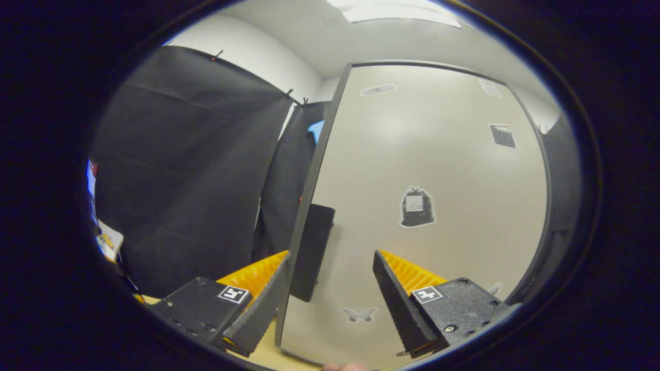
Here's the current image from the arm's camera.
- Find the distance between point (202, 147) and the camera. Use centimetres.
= 71.2
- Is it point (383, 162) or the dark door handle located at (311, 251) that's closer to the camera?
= dark door handle located at (311, 251)
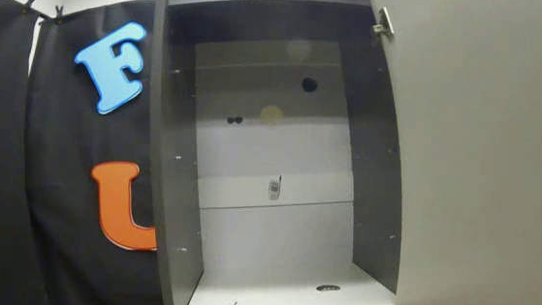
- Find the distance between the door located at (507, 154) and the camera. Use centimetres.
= 21.9
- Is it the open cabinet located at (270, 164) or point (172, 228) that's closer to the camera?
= point (172, 228)
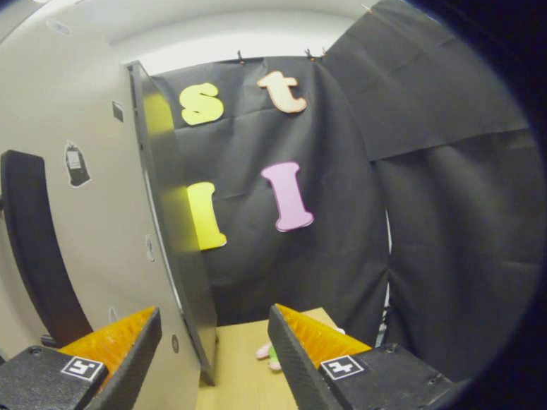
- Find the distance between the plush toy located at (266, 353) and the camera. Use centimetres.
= 54.7
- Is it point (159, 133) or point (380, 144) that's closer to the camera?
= point (159, 133)
